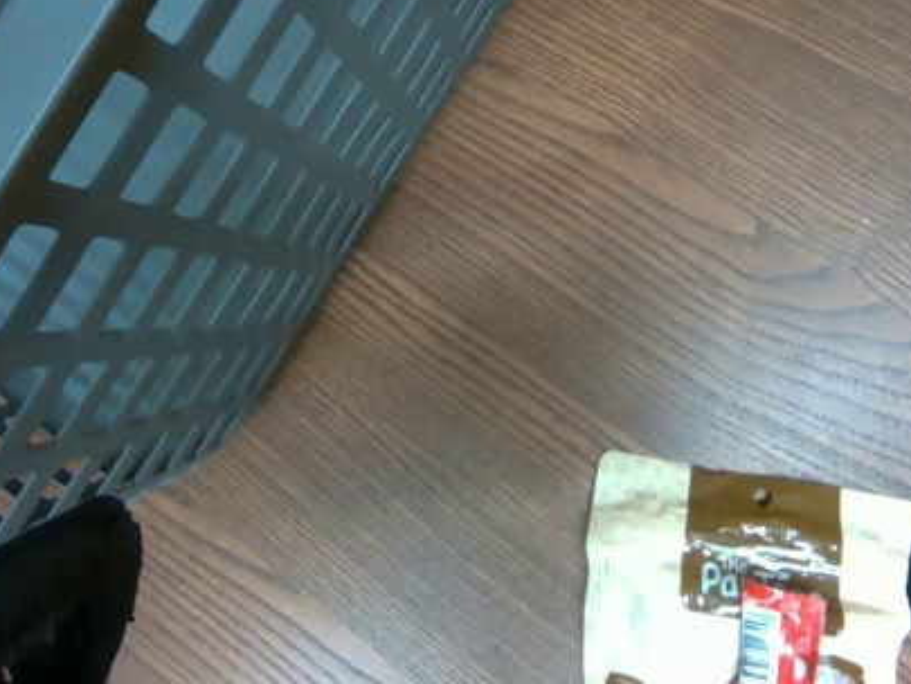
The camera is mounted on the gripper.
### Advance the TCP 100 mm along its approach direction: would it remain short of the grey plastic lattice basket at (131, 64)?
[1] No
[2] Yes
1

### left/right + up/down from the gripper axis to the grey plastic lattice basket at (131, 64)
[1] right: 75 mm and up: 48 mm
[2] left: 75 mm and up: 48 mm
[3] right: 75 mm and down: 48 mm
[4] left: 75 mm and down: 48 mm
2

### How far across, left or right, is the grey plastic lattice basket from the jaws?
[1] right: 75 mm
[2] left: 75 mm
2

